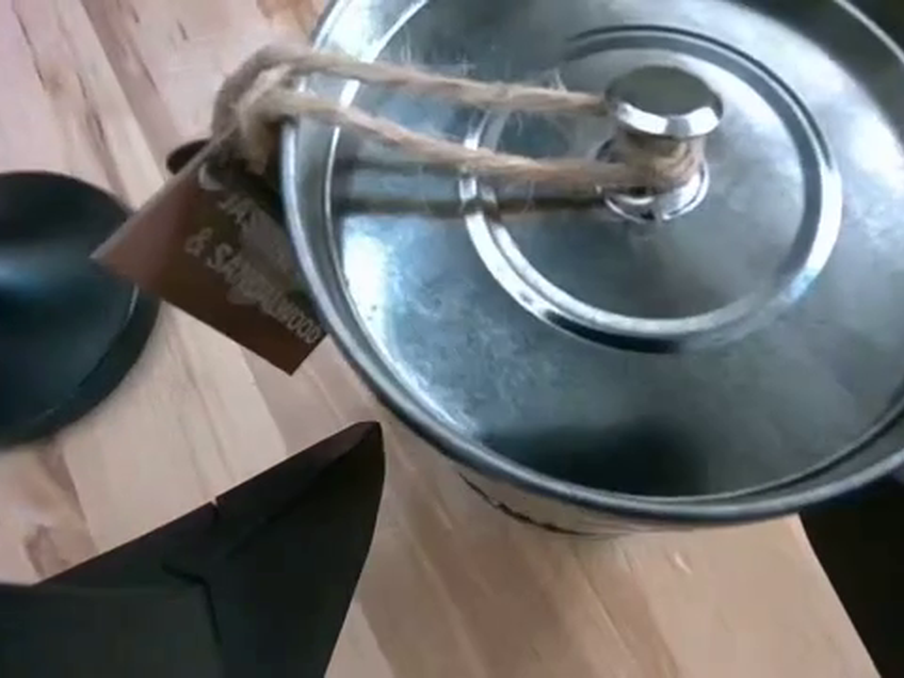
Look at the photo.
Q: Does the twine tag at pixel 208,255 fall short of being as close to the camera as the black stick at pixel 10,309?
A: No.
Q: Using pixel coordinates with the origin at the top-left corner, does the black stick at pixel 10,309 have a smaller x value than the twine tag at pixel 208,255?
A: Yes.
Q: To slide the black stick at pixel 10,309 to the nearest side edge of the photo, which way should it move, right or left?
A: Left.
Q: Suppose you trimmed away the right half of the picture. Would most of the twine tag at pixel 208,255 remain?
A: Yes.
